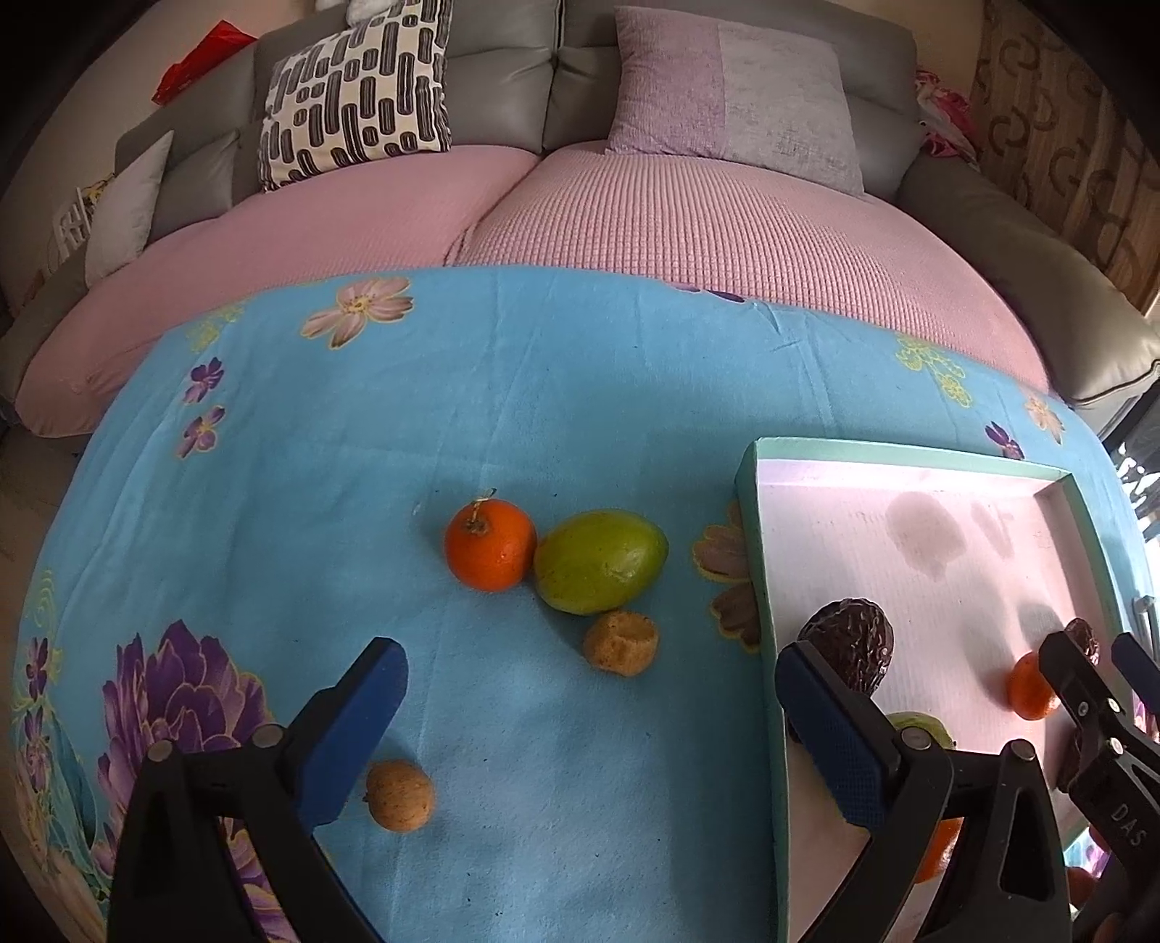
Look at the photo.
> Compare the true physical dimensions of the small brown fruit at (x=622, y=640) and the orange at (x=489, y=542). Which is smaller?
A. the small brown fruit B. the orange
A
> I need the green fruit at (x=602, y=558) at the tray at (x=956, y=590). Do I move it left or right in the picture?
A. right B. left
A
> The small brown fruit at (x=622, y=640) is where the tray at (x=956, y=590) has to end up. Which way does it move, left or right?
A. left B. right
A
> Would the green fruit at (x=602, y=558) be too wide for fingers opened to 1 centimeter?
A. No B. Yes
B
